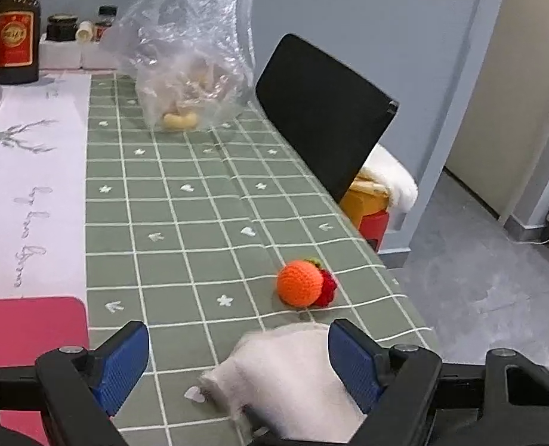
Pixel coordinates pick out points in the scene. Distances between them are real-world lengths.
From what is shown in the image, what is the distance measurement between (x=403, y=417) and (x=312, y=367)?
0.275 m

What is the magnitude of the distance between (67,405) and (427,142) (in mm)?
1531

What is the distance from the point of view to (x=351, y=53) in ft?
3.744

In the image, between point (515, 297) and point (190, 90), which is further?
point (515, 297)

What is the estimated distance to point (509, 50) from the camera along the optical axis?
216.0 centimetres

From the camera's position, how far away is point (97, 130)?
1.986 feet

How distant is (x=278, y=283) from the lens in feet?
1.315

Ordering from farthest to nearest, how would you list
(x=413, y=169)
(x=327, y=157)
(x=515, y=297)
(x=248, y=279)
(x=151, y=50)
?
1. (x=515, y=297)
2. (x=413, y=169)
3. (x=327, y=157)
4. (x=151, y=50)
5. (x=248, y=279)

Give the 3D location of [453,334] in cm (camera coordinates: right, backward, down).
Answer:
(67.1, -152.4, 41.2)

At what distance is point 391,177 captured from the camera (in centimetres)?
103.3

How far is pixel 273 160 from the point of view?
638mm

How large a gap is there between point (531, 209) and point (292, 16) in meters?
1.854

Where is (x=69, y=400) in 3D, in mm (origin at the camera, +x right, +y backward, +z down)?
(-39, -74, 35)

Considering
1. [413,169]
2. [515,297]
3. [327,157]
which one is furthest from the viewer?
[515,297]

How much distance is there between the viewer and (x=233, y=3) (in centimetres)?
79.7

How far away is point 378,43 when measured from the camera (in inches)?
45.34

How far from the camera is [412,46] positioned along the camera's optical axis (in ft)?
3.927

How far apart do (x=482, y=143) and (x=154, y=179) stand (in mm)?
2418

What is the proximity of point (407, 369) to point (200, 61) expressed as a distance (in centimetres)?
59.8

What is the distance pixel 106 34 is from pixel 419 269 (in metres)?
1.555

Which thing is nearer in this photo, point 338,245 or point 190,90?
point 338,245

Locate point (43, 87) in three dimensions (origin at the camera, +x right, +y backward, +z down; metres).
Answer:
(-0.416, -0.705, -0.249)

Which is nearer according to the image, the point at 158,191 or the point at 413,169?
the point at 158,191
